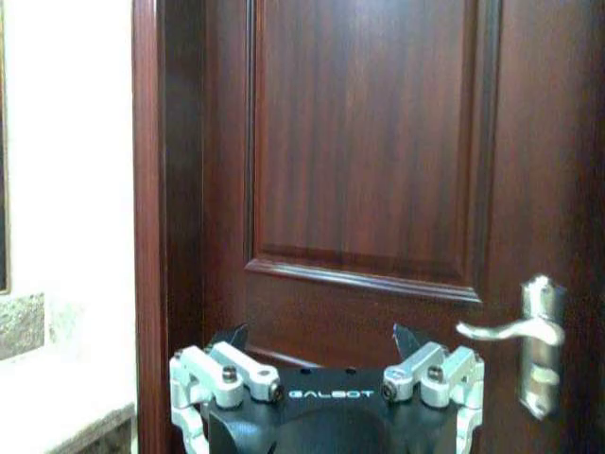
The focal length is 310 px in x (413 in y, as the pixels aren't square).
> Is pixel (579,84) less than 23cm out from the lens? (Y/N)
N
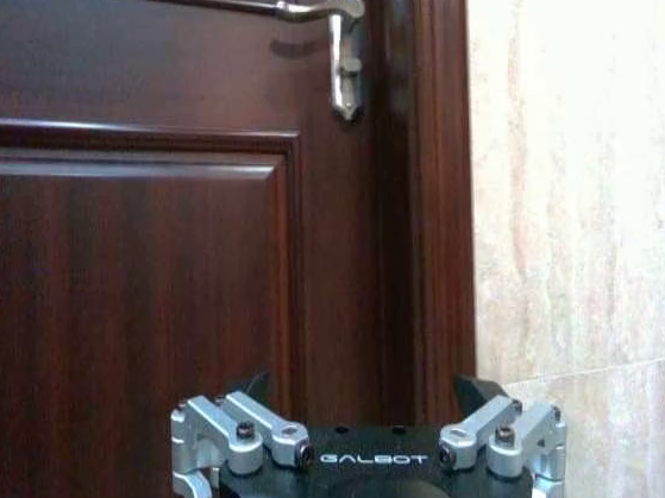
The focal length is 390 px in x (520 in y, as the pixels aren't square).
> Is pixel (588,262) less than 110cm out from the lens? (Y/N)
Y
